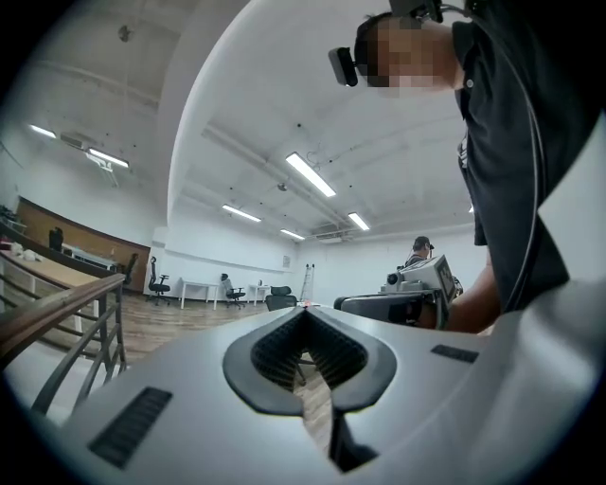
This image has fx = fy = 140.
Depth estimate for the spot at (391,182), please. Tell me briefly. Roughly 3.27 meters from the viewpoint.
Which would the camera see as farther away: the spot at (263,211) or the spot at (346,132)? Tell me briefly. That would be the spot at (263,211).
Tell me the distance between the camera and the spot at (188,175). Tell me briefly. About 2.89 meters.
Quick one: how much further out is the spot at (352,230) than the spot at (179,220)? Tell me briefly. That's about 1.81 meters.
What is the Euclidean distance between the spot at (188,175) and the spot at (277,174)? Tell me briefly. About 2.34 meters apart.
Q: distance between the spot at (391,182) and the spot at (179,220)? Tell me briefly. Close to 6.27 meters.
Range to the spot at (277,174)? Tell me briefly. I'd say 3.13 meters.
